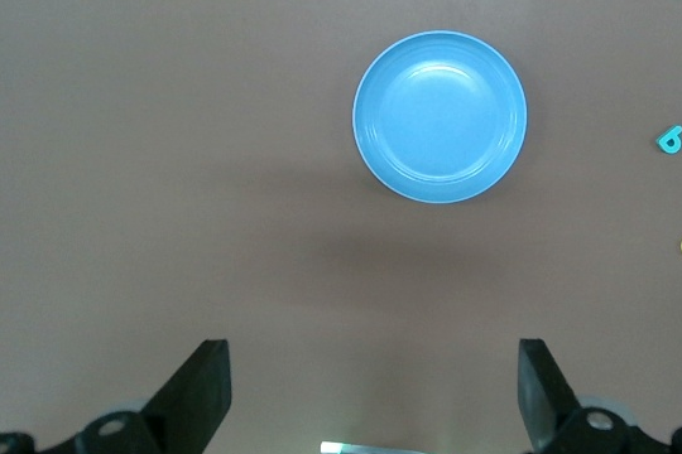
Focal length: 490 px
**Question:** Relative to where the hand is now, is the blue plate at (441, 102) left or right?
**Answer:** Right.

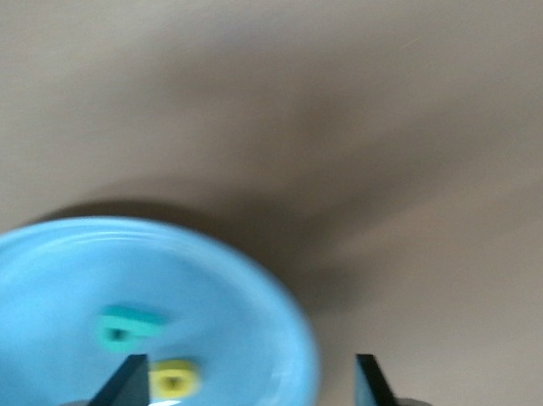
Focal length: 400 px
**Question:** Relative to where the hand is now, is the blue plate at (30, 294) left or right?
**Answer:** Left.

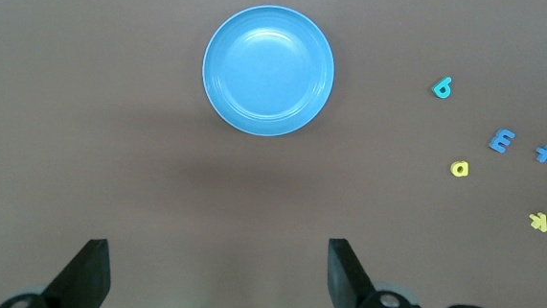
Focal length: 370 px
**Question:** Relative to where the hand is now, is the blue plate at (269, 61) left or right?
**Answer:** Right.

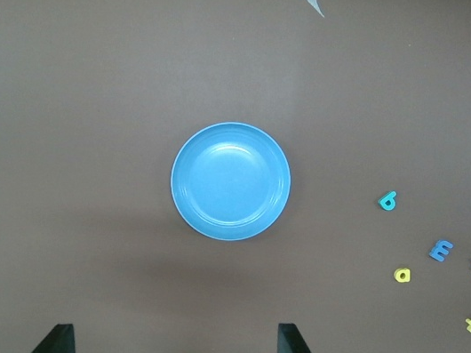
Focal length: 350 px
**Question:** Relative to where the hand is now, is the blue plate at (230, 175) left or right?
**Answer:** Right.

